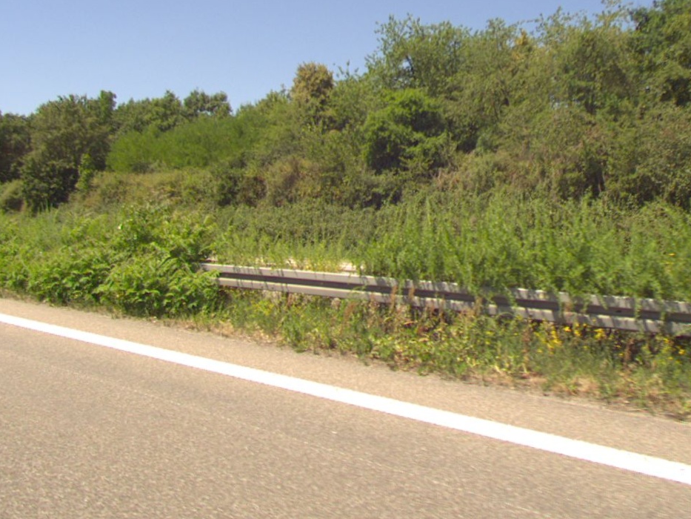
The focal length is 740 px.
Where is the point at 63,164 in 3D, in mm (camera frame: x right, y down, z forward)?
(-25139, -8327, 66696)

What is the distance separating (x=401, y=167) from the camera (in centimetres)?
4001

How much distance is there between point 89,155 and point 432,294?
2627 inches

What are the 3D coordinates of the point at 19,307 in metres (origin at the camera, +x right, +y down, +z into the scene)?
(-5.24, 0.73, 12.25)

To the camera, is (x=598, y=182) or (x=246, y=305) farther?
(x=598, y=182)

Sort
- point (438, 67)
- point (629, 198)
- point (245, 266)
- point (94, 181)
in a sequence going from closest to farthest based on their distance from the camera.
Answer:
point (245, 266) < point (629, 198) < point (438, 67) < point (94, 181)

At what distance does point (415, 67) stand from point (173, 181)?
20543mm

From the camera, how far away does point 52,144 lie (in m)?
67.0

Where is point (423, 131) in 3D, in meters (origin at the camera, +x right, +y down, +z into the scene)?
(4.31, -6.85, 40.11)

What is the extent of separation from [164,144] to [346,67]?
2861 centimetres

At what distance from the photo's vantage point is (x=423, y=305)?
27.4 ft

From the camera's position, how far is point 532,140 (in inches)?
1554

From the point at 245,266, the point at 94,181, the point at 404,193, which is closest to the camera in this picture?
the point at 245,266

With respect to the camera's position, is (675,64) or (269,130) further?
(269,130)

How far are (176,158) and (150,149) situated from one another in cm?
601

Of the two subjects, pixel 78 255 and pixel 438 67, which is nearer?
pixel 78 255

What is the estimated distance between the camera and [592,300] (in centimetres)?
694

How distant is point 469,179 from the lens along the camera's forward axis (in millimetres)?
35474

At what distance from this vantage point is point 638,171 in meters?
29.5

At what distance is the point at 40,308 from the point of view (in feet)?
41.5

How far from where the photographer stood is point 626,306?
6.75 m

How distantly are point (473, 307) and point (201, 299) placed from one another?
4.24 meters

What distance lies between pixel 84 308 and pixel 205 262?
7.02 ft
